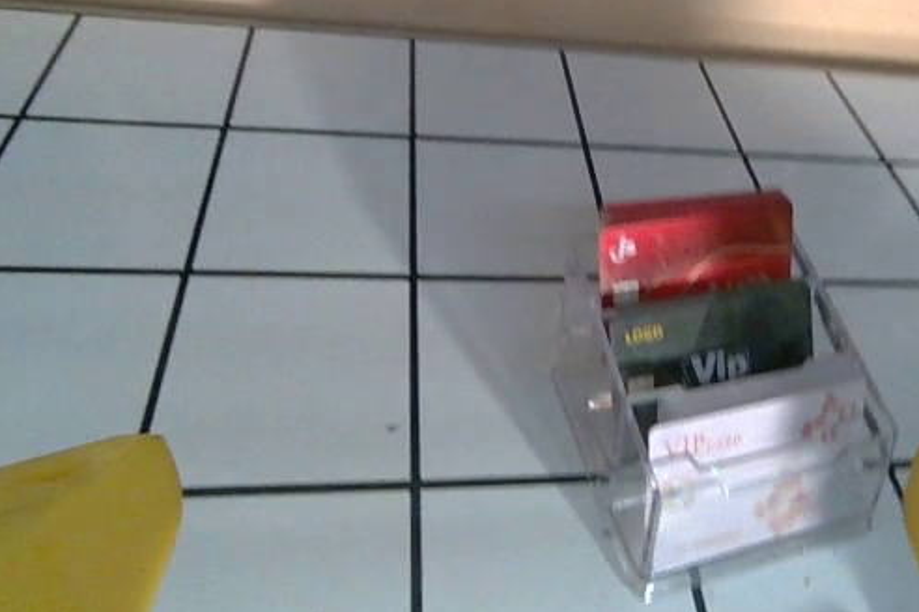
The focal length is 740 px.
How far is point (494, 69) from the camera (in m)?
0.471
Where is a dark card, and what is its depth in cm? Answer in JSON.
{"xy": [721, 338], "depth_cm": 28.2}
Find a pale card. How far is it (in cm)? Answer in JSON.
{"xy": [759, 456], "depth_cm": 25.9}
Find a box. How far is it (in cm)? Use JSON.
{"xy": [721, 502], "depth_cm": 25.1}
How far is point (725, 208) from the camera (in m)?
0.294
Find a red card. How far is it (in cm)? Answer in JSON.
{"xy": [693, 245], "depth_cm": 29.0}
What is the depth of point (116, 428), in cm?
27.1
